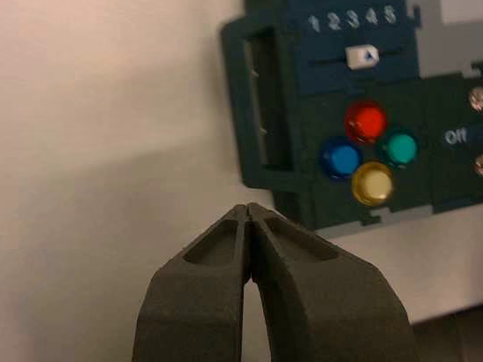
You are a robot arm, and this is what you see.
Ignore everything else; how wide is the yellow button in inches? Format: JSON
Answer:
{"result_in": 1.2}
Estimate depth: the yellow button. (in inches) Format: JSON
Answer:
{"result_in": 11.1}
